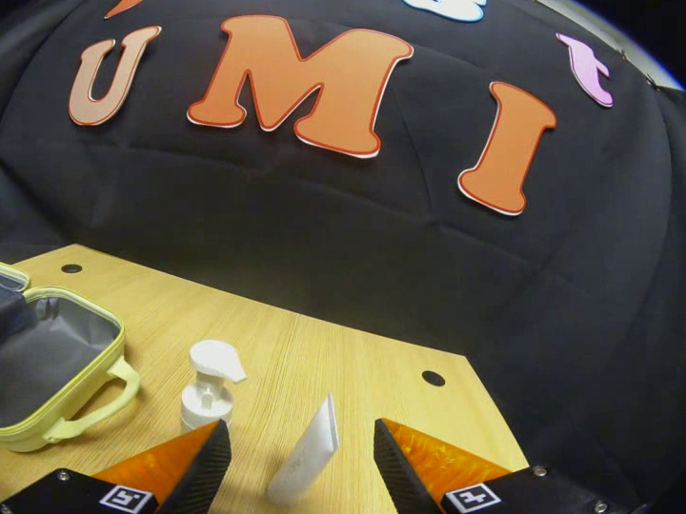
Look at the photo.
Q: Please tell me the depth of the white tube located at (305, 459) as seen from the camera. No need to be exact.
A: 17 centimeters.
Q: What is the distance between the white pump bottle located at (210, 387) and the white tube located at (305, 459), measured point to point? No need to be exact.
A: 9 centimeters
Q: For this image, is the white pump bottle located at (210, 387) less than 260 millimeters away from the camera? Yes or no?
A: Yes
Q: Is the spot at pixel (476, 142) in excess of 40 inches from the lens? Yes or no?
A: No
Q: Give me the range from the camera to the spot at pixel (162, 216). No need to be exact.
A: The spot at pixel (162, 216) sits about 55 centimeters away.
